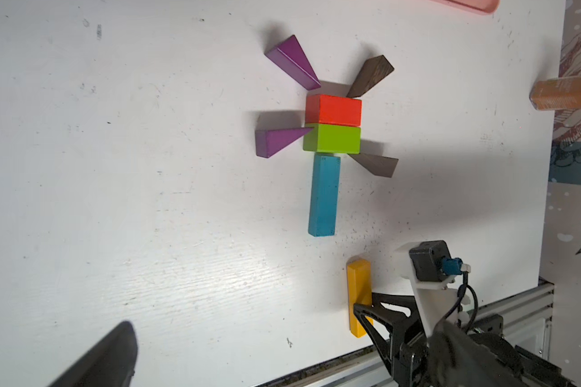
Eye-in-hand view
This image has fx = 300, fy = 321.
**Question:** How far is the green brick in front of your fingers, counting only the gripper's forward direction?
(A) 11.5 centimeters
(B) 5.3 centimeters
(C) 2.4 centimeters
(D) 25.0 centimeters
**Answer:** (D) 25.0 centimeters

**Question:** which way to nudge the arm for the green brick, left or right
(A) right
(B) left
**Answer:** (A) right

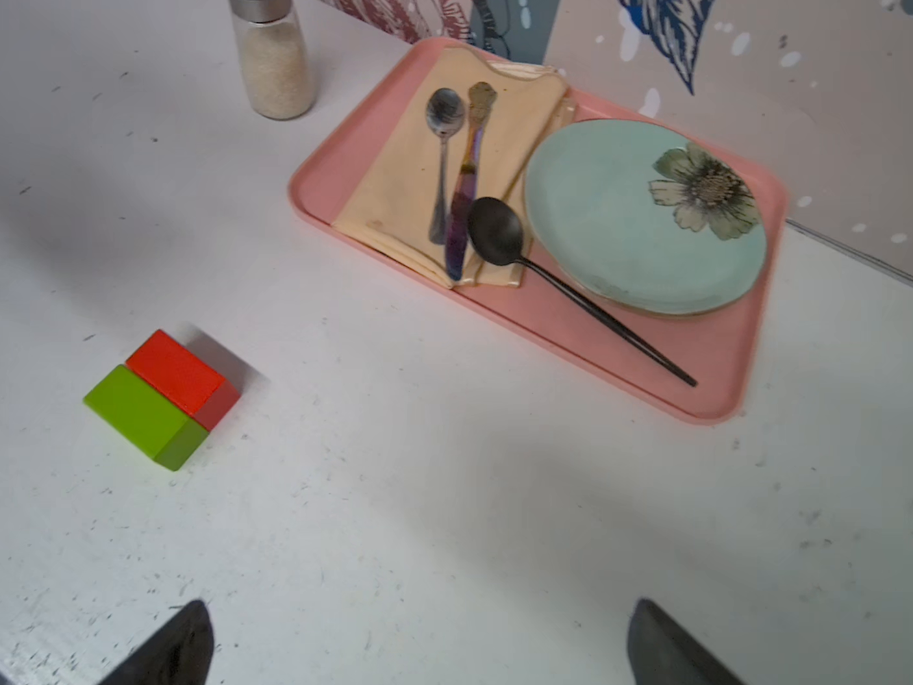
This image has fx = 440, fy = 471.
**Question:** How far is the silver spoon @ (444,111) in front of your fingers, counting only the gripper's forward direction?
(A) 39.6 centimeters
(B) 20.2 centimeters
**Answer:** (A) 39.6 centimeters

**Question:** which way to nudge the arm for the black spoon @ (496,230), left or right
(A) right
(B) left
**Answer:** (A) right

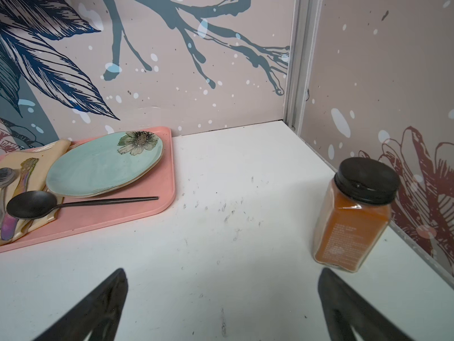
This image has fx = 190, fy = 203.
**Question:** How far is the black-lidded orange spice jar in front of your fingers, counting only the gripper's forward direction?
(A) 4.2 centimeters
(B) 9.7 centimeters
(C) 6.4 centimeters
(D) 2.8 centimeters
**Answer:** (C) 6.4 centimeters

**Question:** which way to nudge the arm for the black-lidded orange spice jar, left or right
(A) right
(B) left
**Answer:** (A) right

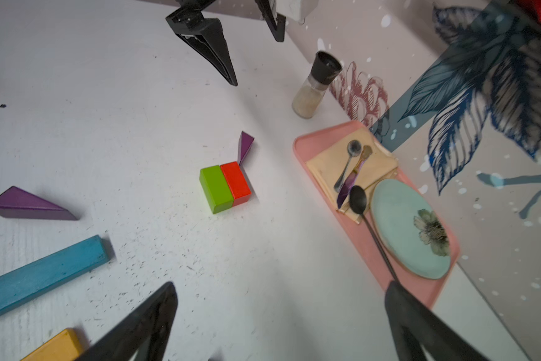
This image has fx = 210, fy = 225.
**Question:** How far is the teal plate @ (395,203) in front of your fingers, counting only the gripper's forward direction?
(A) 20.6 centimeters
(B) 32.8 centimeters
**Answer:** (B) 32.8 centimeters

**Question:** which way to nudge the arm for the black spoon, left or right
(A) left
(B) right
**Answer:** (B) right

